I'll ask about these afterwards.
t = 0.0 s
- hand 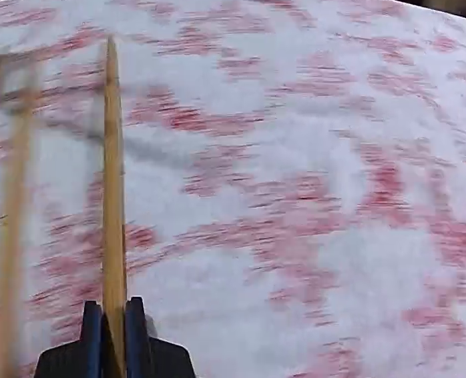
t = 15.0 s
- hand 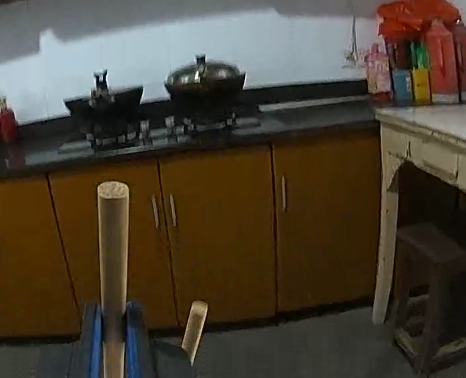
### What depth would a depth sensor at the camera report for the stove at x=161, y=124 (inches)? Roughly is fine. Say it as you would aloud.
sixty inches

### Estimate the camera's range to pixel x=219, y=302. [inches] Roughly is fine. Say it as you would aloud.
sixty inches

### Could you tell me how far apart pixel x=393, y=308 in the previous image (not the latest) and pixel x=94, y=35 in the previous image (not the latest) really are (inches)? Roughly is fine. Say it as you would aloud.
nine inches

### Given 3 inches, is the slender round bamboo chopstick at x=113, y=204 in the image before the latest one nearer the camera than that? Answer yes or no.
no

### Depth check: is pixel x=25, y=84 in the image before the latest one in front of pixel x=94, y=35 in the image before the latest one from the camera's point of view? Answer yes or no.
yes

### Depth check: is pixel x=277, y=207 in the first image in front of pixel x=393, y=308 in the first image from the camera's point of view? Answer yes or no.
no

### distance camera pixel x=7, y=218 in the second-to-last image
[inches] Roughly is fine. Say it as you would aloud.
six inches

